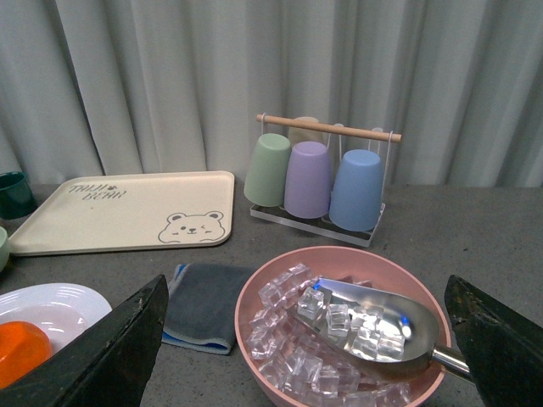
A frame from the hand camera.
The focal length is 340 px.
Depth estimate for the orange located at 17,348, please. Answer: The camera's distance to the orange located at 17,348 comes out to 33.9 cm.
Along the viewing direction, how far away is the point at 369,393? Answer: The camera is separated from the point at 369,393 by 29.8 cm.
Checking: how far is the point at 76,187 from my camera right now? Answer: The camera sees the point at 76,187 at a depth of 74.7 cm.
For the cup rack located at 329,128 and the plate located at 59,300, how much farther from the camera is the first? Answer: The front-to-back separation from the plate located at 59,300 back to the cup rack located at 329,128 is 13.5 cm.
